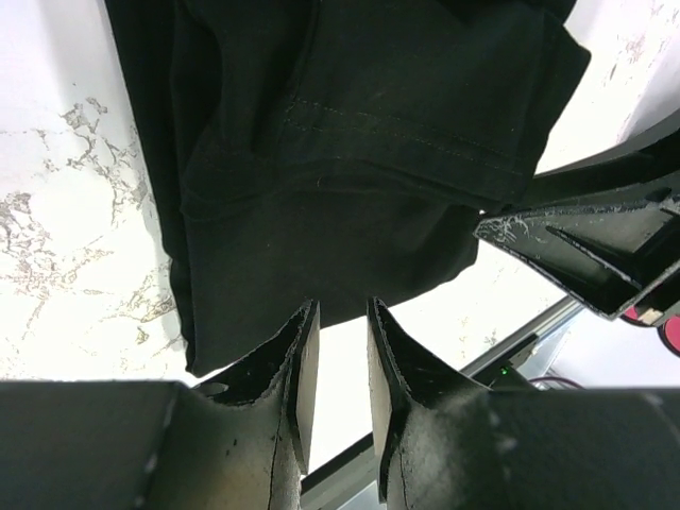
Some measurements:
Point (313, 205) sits 18.1 centimeters from the camera.
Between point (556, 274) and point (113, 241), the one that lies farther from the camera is point (556, 274).
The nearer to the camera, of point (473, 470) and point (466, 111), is point (473, 470).
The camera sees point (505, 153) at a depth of 19.4 centimeters.
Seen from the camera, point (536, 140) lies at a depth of 19.8 centimeters.
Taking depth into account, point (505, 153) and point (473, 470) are 17.7 centimeters apart.
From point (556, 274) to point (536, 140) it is 6.9 centimeters.
